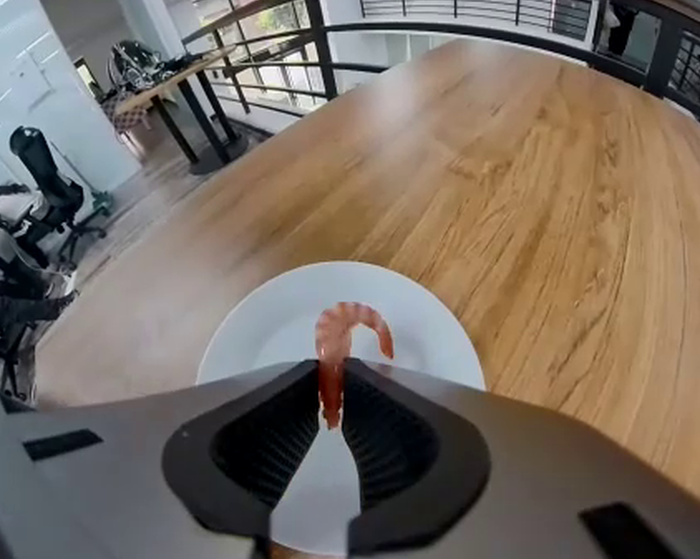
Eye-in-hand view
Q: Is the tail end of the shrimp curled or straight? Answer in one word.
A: Curled
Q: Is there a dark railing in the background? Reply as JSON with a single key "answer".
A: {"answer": "yes"}
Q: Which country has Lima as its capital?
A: Lima is the capital of Peru.
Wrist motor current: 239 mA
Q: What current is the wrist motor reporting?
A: 239 mA
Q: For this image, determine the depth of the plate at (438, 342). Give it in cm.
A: 12.9
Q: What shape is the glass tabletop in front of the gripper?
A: It's wood-grained, not glass.
